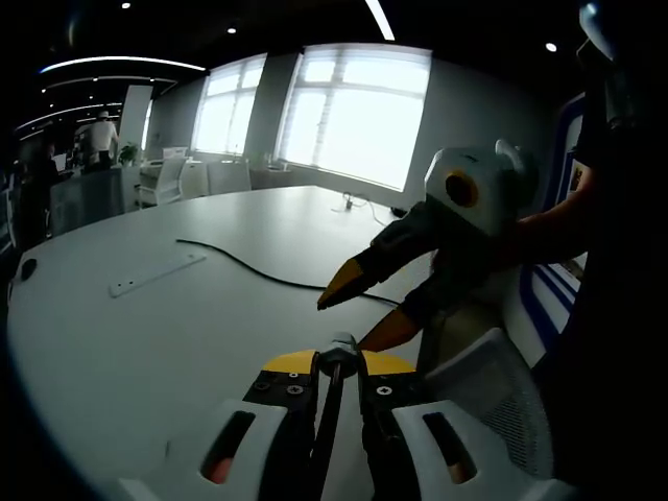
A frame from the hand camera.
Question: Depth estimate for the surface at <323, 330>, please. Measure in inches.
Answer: Roughly 16.3in.

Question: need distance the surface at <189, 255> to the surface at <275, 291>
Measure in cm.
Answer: I get 29.1cm.

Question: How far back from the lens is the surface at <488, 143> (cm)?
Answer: The surface at <488, 143> sits about 167.6cm away.

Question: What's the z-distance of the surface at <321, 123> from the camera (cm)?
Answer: Somewhere near 250.7cm.

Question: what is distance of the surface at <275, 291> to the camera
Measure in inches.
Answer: Somewhere near 19.3in.

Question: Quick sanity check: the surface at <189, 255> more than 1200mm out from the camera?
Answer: No

